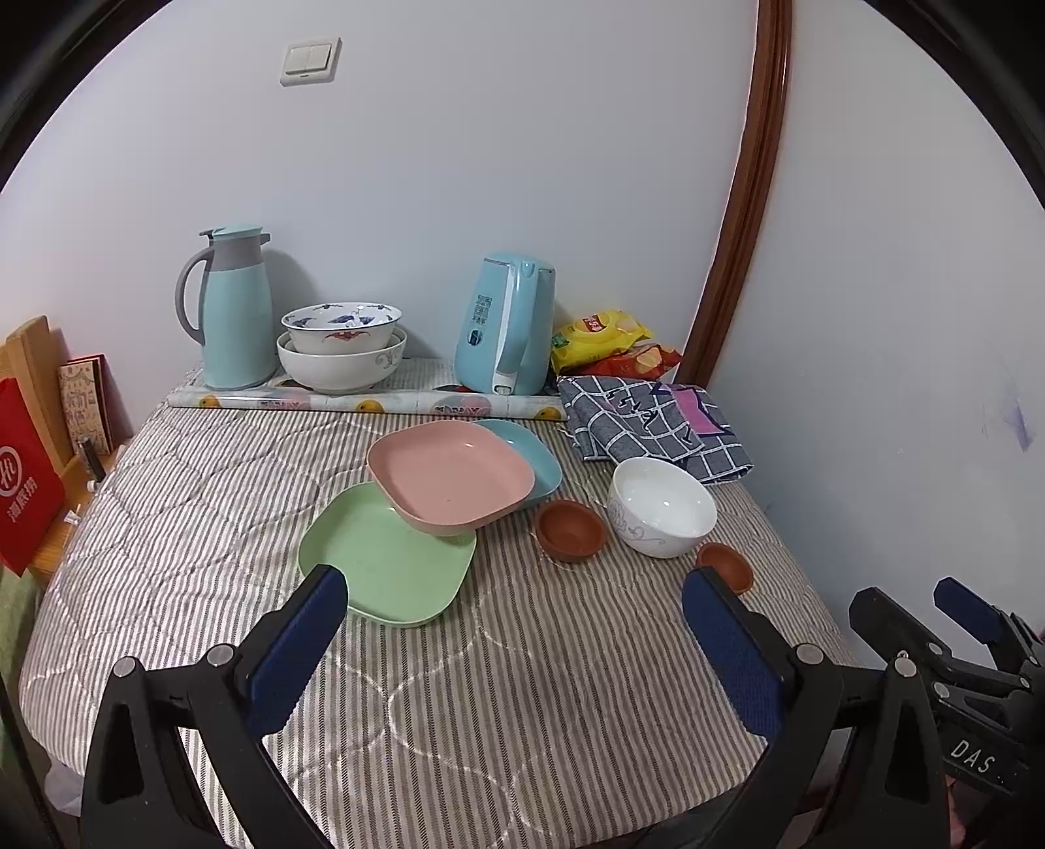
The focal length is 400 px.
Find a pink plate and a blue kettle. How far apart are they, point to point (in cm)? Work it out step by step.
Pink plate: pixel (451, 480), depth ≈ 39.1 cm
Blue kettle: pixel (507, 324), depth ≈ 51.9 cm
Offset in the image plane ≈ 20.7 cm
Depth offset = 51.9 - 39.1 = 12.8 cm
Straight-line distance = sqrt(offset in the image plane^2 + depth offset^2) = sqrt(20.7^2 + 12.8^2) = 24.3 cm
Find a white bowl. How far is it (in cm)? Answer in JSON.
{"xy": [661, 507], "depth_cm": 43.4}
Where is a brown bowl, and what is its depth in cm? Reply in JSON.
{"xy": [570, 529], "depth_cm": 40.1}
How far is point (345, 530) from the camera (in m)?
0.349
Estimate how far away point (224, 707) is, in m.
0.048
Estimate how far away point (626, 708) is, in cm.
26.4
